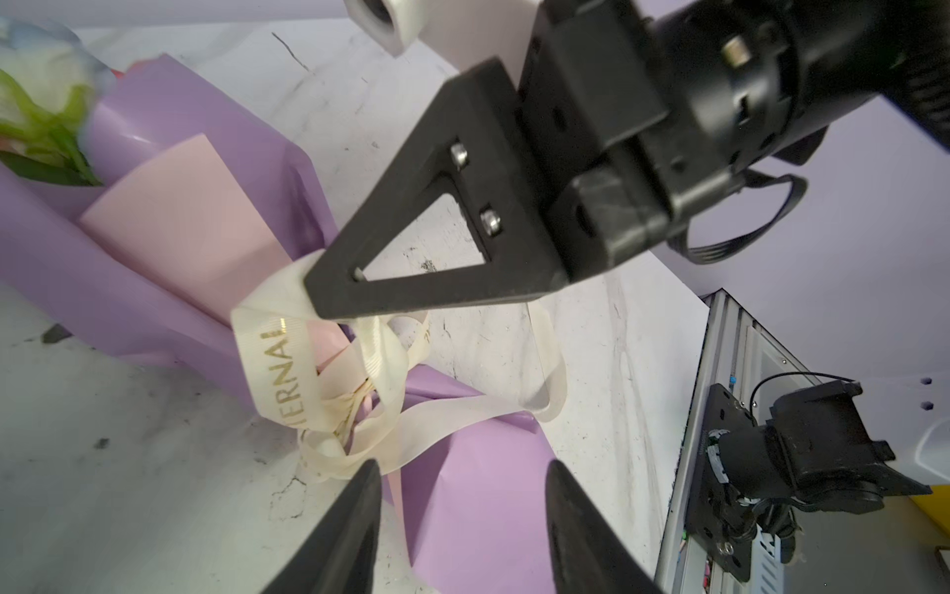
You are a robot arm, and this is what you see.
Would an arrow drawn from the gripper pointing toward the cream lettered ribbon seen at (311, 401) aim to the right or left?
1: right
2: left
2
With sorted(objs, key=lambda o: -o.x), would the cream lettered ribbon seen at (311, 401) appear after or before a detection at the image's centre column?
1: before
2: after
2
